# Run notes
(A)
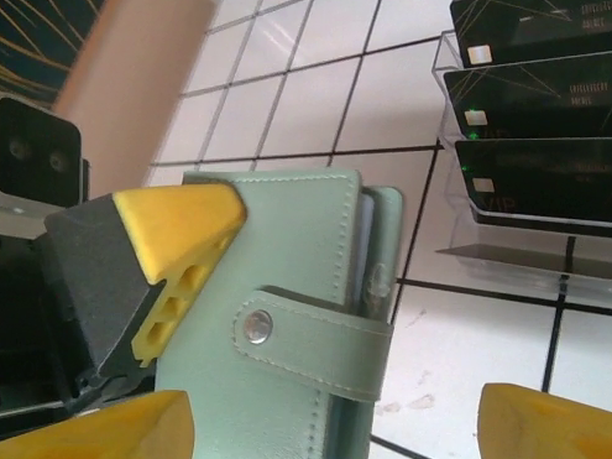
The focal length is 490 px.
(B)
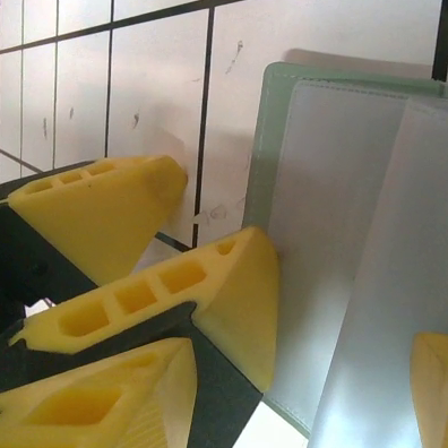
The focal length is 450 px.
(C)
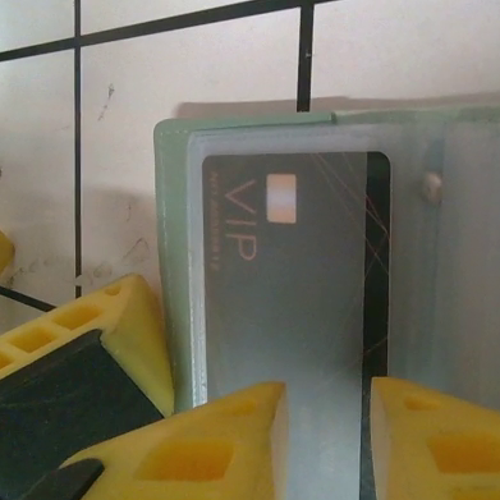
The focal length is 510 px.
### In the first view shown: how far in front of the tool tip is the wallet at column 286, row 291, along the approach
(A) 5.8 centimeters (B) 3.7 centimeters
A

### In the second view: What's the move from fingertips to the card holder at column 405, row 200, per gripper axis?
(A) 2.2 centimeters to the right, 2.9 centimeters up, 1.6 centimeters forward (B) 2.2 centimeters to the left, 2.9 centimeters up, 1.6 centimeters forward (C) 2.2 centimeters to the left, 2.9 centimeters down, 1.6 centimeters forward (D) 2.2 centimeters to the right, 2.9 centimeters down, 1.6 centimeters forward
A

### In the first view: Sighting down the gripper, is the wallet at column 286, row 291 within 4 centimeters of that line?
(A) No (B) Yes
B

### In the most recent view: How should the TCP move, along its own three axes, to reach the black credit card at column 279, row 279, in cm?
1.1 centimeters to the left, 0.6 centimeters up, 3.3 centimeters forward

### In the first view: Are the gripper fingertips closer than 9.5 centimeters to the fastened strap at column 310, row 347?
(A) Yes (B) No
A

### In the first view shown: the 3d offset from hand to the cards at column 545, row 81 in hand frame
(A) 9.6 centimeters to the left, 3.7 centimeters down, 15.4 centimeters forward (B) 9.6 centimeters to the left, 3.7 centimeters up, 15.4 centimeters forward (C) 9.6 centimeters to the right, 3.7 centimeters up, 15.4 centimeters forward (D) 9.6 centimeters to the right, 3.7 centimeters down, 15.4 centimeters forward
C

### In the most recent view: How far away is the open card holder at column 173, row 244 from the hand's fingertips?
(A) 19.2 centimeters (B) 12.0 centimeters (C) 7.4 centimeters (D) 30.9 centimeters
C

